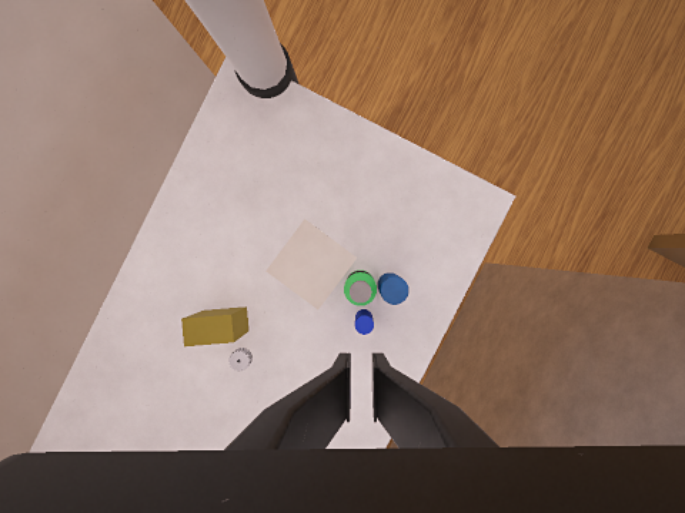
Where along the depth axis is the block near (214, 327), counting from the camera? No need to be exact.
48 centimetres.
Which is further into the scene, the bottle near (360, 288) or the gear near (240, 359)?
The gear.
Report the depth value at point (356, 130). No need to be exact.
53 centimetres.
Estimate depth: point (193, 133). No need to be exact.
55 centimetres.
Depth order question: does the tile near (311, 264) come after the cylinder near (393, 288) going away from the camera? (yes/no)
Yes.
What distance separates point (440, 33) from the camera? No need to be exact.
142 centimetres.
Point (24, 311) — depth? No need to be exact.
61 centimetres.
